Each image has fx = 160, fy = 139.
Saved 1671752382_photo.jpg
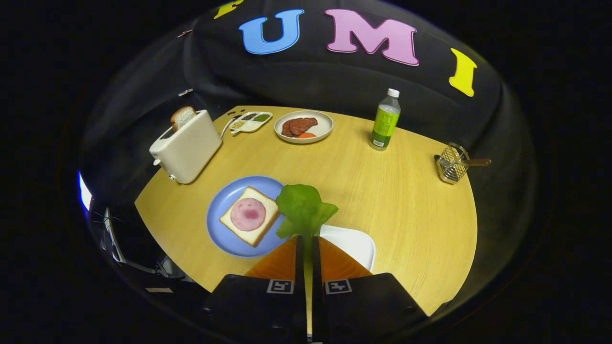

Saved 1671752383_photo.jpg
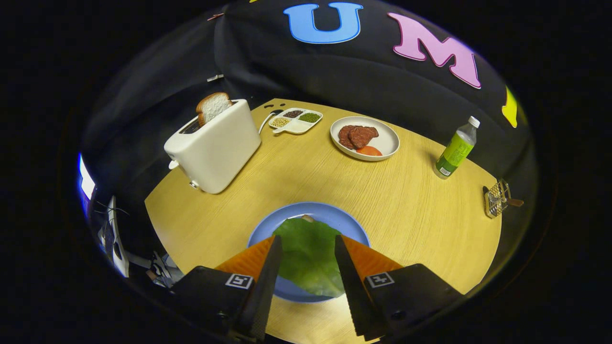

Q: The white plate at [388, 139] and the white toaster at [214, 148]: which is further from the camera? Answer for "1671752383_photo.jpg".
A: The white plate
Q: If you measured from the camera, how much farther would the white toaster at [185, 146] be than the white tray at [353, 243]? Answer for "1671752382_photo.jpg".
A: Approximately 5.2 centimeters
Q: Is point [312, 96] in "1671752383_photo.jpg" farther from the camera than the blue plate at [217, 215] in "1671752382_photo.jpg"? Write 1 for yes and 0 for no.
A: 1
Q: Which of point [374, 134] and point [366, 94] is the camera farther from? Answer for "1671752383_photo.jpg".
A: Point [366, 94]
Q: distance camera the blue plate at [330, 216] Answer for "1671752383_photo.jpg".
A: Approximately 25.2 centimeters
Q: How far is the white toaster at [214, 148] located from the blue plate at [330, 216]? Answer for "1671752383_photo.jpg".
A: Approximately 25.6 centimeters
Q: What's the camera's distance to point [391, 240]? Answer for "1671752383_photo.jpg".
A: Approximately 23.3 centimeters
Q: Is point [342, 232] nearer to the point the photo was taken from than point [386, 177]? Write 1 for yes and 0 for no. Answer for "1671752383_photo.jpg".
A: 1
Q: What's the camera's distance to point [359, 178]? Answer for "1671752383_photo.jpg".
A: Approximately 32.7 centimeters
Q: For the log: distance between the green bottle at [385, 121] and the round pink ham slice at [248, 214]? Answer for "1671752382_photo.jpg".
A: Approximately 41.5 centimeters
